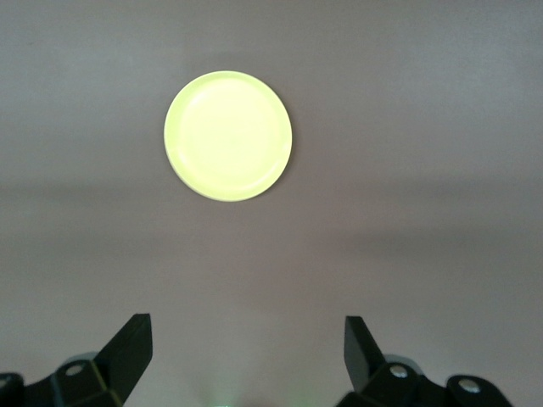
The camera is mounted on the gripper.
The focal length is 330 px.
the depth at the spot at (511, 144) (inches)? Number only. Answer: 18.5
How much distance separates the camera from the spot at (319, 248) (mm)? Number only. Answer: 525
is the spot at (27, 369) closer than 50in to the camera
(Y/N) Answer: Y
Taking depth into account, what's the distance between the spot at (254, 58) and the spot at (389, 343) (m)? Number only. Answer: 0.511
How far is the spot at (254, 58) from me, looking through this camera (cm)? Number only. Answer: 45.7
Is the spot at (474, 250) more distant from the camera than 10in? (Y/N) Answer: Y
